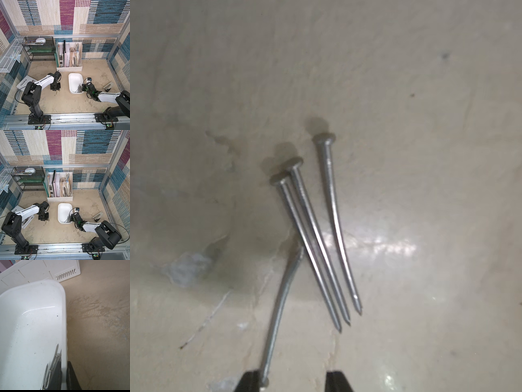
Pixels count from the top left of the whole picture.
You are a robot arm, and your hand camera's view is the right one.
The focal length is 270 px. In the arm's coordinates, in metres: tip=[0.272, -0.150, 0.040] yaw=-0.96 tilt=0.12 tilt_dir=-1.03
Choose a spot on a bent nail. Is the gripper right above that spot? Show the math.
Bent nail: at (279, 302)
Spot straight below the gripper: (292, 324)
Gap right in the picture ≈ -0.006 m
Gap up in the picture ≈ 0.013 m
Picture right, in the arm's axes = (cos(yaw), sin(yaw)) = (cos(-0.96), sin(-0.96)) = (0.574, -0.819)
Picture up, in the arm's axes = (-sin(yaw), cos(yaw)) = (0.819, 0.574)
Move = gap right × picture right + gap up × picture up = -0.006 × (0.574, -0.819) + 0.013 × (0.819, 0.574) = (0.007, 0.012) m
New position = tip + move = (0.272, -0.150) + (0.007, 0.012) = (0.279, -0.138) m
Length of the move = √(0.007² + 0.012²) = 0.014 m
Lined up (within 0.02 m)? 0.014 < 0.02, so yes
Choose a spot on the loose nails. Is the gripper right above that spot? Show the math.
Loose nails: at (309, 253)
Spot straight below the gripper: (292, 324)
Gap right in the picture ≈ 0.007 m
Gap up in the picture ≈ 0.035 m
Picture right, in the arm's axes = (cos(yaw), sin(yaw)) = (cos(-0.96), sin(-0.96)) = (0.574, -0.819)
Picture up, in the arm's axes = (-sin(yaw), cos(yaw)) = (0.819, 0.574)
Move = gap right × picture right + gap up × picture up = 0.007 × (0.574, -0.819) + 0.035 × (0.819, 0.574) = (0.033, 0.014) m
New position = tip + move = (0.272, -0.150) + (0.033, 0.014) = (0.305, -0.136) m
Length of the move = √(0.033² + 0.014²) = 0.036 m
Lined up (within 0.02 m)? 0.036 ≥ 0.02, so no
